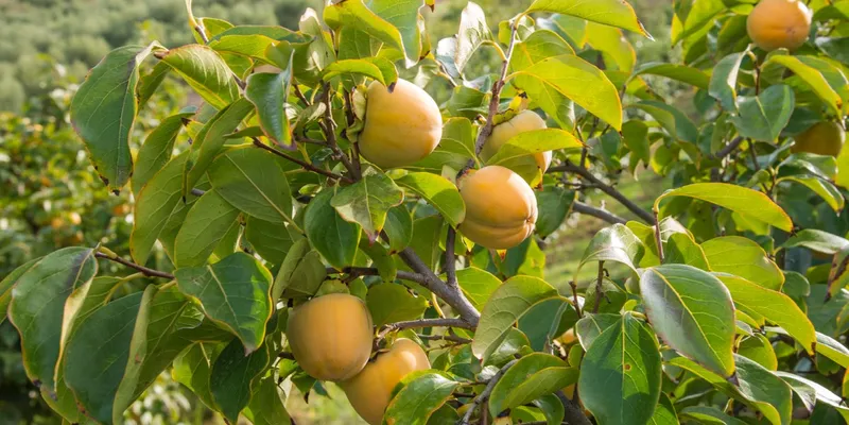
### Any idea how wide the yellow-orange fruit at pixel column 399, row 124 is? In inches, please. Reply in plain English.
Around 2.9 in across.

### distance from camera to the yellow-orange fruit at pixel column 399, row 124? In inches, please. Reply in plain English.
Close to 39.7 in.

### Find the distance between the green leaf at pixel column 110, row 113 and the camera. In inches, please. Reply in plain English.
About 37.8 in from the camera.

